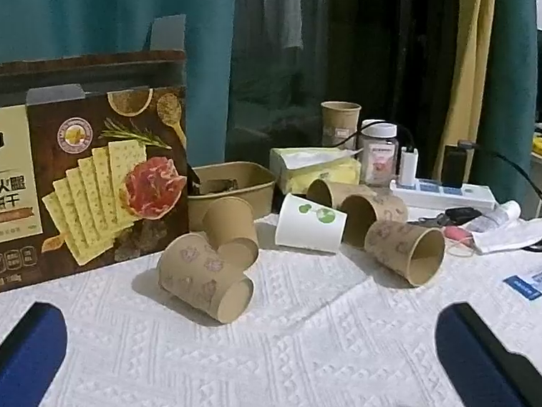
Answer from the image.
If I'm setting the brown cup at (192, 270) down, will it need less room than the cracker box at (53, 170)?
yes
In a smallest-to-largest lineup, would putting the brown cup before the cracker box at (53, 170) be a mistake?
no
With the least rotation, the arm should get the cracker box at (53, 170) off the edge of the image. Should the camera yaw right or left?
right
